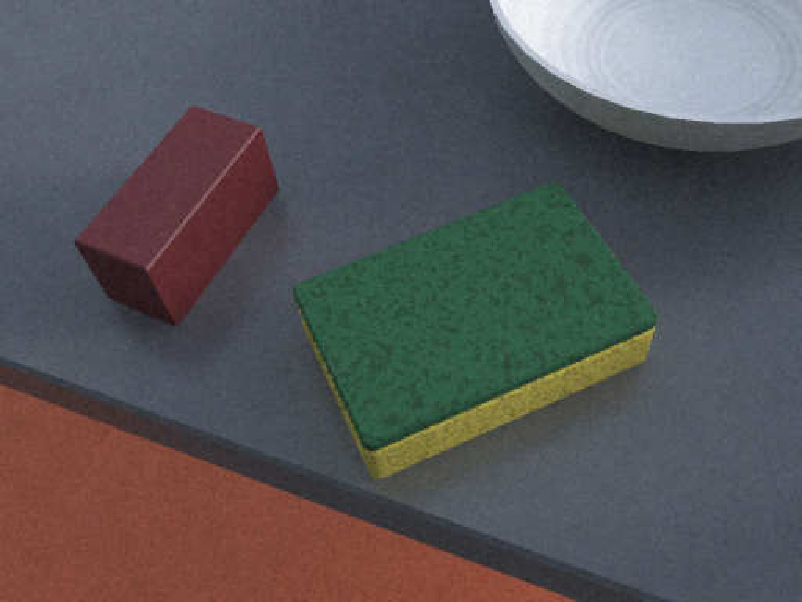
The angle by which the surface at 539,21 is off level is 41°.
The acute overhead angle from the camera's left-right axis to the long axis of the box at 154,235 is 63°.
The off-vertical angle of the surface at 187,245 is 0°.
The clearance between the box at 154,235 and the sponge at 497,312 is 4.5 cm.
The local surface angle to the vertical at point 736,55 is 90°.
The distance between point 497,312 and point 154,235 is 12.1 cm.
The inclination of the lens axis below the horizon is 55°.
